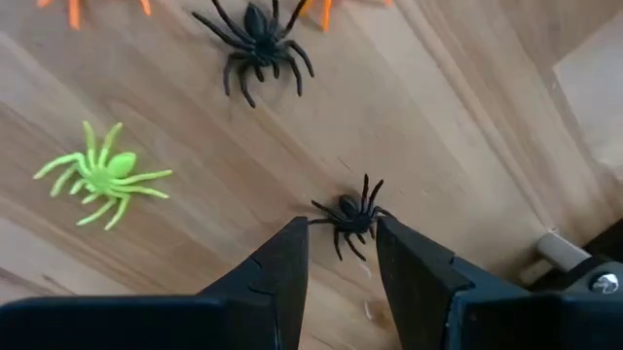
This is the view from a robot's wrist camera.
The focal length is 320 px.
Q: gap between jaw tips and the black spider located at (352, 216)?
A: The gap is 0.009 m.
